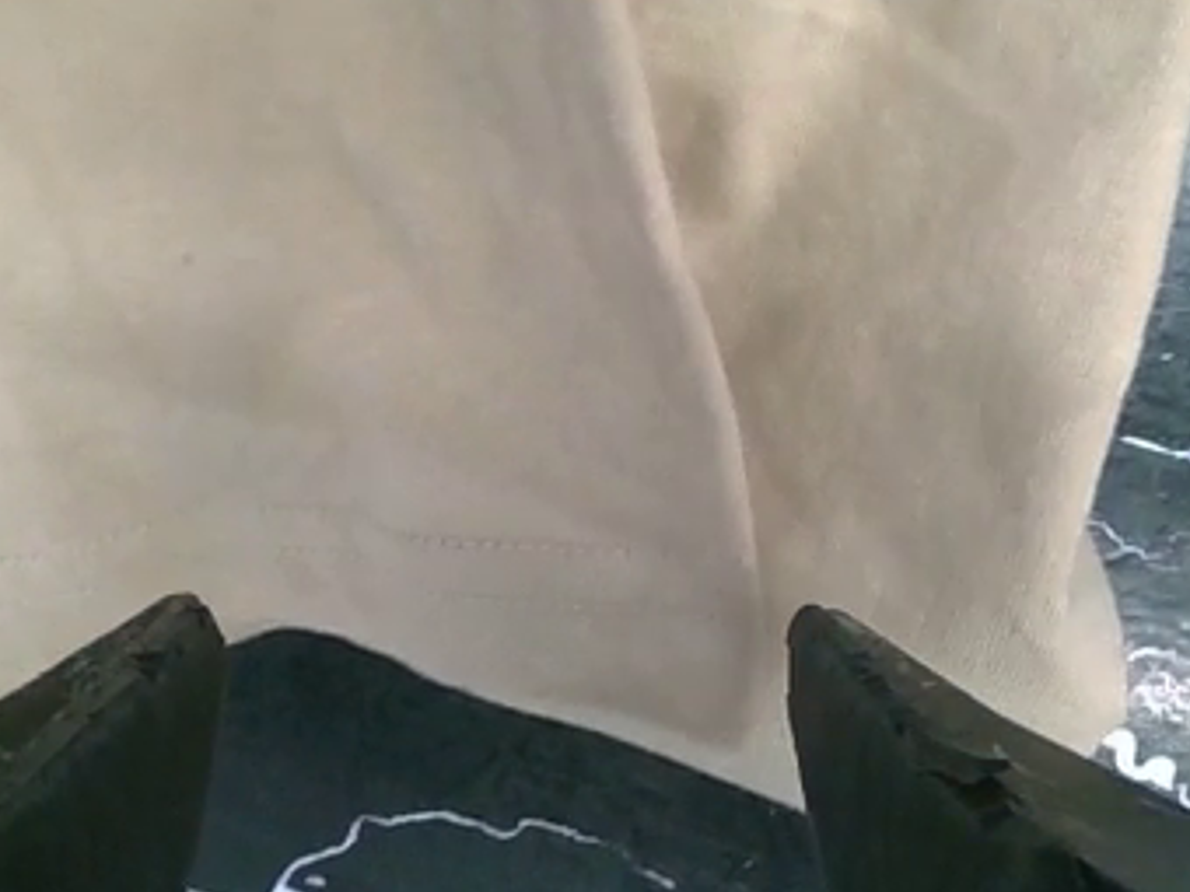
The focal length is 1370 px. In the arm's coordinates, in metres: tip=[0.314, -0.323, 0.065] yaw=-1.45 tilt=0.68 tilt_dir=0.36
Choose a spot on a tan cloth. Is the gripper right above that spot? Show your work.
Tan cloth: pixel (467, 145)
Going straight down, the gripper lands at: (560, 554)
Offset right in the picture ≈ -0.012 m
Offset up in the picture ≈ 0.053 m
Picture right, in the arm's axes = (cos(yaw), sin(yaw)) = (cos(-1.45), sin(-1.45)) = (0.121, -0.993)
Picture up, in the arm's axes = (-sin(yaw), cos(yaw)) = (0.993, 0.121)
Move = offset right * picture right + offset up * picture up = -0.012 * (0.121, -0.993) + 0.053 * (0.993, 0.121) = (0.051, 0.018) m
Target = tip + move = (0.314, -0.323) + (0.051, 0.018) = (0.365, -0.305) m
Distance to move = sqrt(0.051^2 + 0.018^2) = 0.054 m
Lined up (within 0.02 m)? 0.054 >= 0.02, so no
